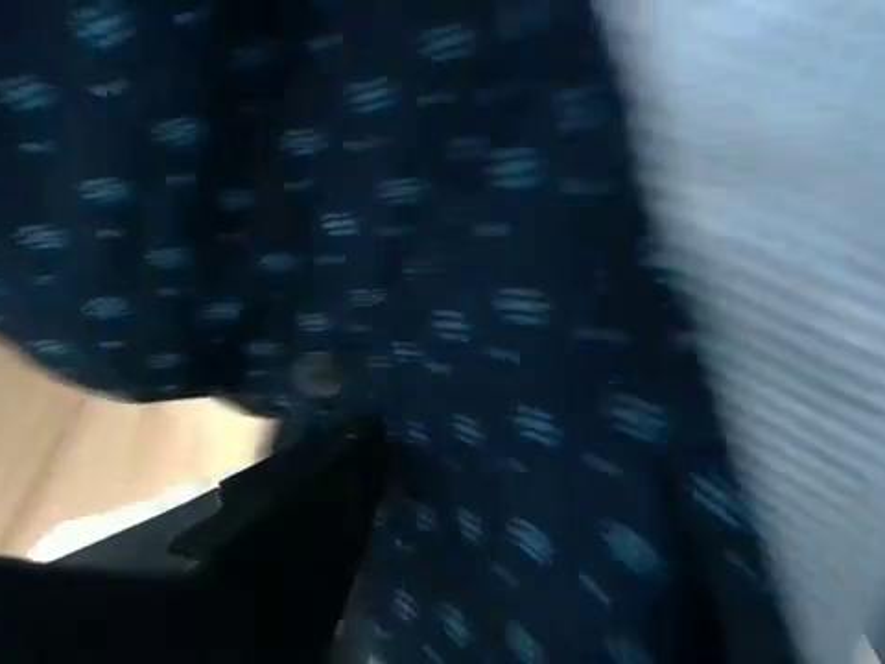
The navy garment at pixel (255, 185) is the target. How far do I shift sideways and vertically to align? 0.058 meters left; 0.045 meters up
